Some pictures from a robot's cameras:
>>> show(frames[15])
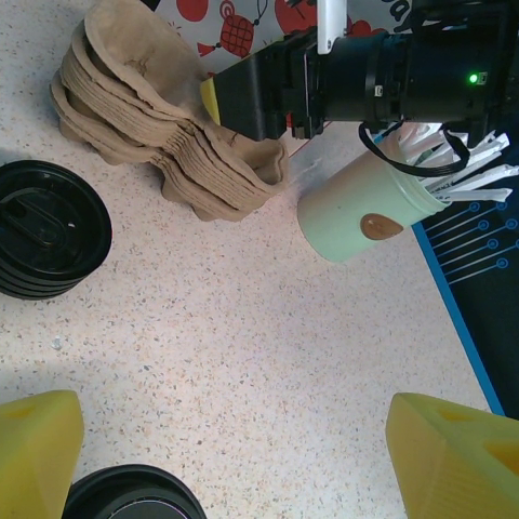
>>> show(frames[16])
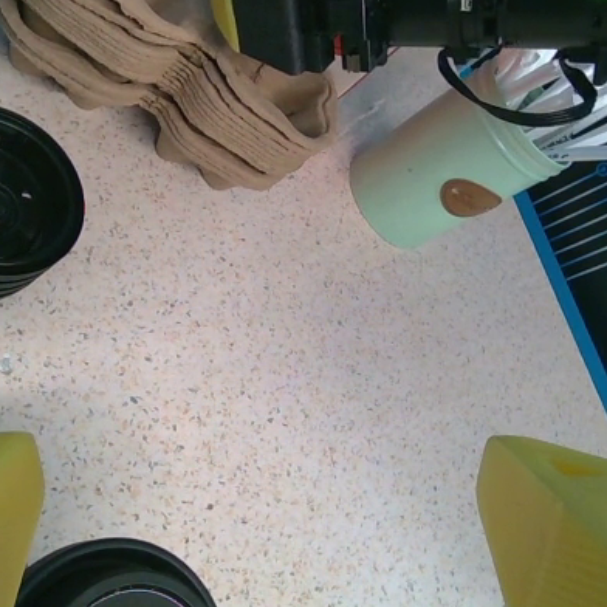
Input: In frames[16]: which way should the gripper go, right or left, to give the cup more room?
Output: Left
